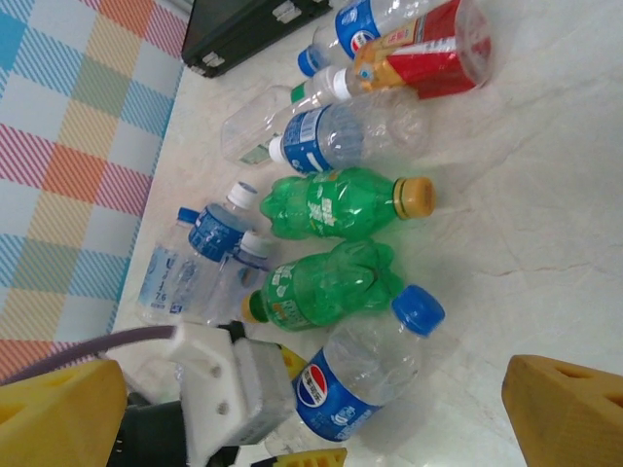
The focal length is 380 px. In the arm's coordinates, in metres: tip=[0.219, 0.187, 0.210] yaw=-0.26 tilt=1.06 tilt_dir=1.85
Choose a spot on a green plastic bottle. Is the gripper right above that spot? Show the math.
Green plastic bottle: at (310, 292)
Going straight down, the gripper lands at: (535, 383)
Error right in the image ≈ -0.130 m
Error up in the image ≈ 0.069 m
Image right, in the arm's axes = (cos(yaw), sin(yaw)) = (cos(-0.26), sin(-0.26)) = (0.966, -0.257)
Image up, in the arm's axes = (-sin(yaw), cos(yaw)) = (0.257, 0.966)
Move = error right × image right + error up × image up = -0.130 × (0.966, -0.257) + 0.069 × (0.257, 0.966) = (-0.108, 0.100) m
New position = tip + move = (0.219, 0.187) + (-0.108, 0.100) = (0.111, 0.287) m
Length of the move = √((-0.108)² + 0.100²) = 0.147 m
Lined up (within 0.02 m)? 0.147 ≥ 0.02, so no
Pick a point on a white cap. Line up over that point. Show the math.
White cap: at (243, 195)
Going straight down, the gripper lands at: (535, 383)
Error right in the image ≈ -0.242 m
Error up in the image ≈ 0.202 m
Image right, in the arm's axes = (cos(yaw), sin(yaw)) = (cos(-0.26), sin(-0.26)) = (0.966, -0.257)
Image up, in the arm's axes = (-sin(yaw), cos(yaw)) = (0.257, 0.966)
Move = error right × image right + error up × image up = -0.242 × (0.966, -0.257) + 0.202 × (0.257, 0.966) = (-0.182, 0.257) m
New position = tip + move = (0.219, 0.187) + (-0.182, 0.257) = (0.037, 0.444) m
Length of the move = √((-0.182)² + 0.257²) = 0.315 m
Lined up before the move (within 0.02 m)? 0.315 ≥ 0.02, so no
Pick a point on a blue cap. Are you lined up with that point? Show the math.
Blue cap: at (416, 306)
Going straight down, the gripper lands at: (535, 383)
Error right in the image ≈ -0.042 m
Error up in the image ≈ 0.044 m
Image right, in the arm's axes = (cos(yaw), sin(yaw)) = (cos(-0.26), sin(-0.26)) = (0.966, -0.257)
Image up, in the arm's axes = (-sin(yaw), cos(yaw)) = (0.257, 0.966)
Move = error right × image right + error up × image up = -0.042 × (0.966, -0.257) + 0.044 × (0.257, 0.966) = (-0.029, 0.053) m
New position = tip + move = (0.219, 0.187) + (-0.029, 0.053) = (0.190, 0.240) m
Length of the move = √((-0.029)² + 0.053²) = 0.060 m
Lined up (within 0.02 m)? 0.060 ≥ 0.02, so no
